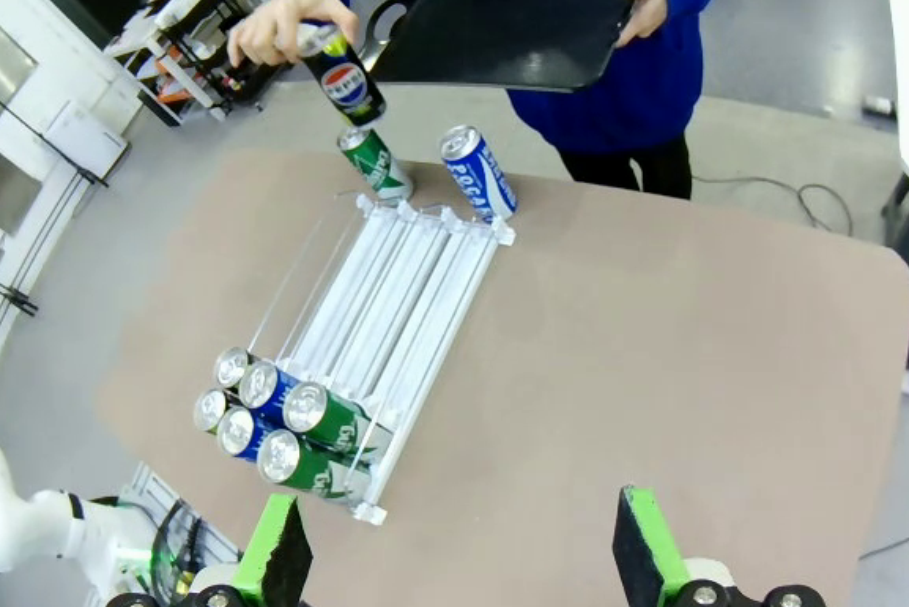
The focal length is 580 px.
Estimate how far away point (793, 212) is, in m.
1.48
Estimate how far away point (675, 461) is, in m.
0.52
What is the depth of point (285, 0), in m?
0.47
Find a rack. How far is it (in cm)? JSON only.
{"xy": [363, 320], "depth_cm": 72.5}
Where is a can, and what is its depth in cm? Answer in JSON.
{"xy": [467, 155], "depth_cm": 61.5}
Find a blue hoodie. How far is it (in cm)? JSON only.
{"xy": [641, 103], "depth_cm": 86.0}
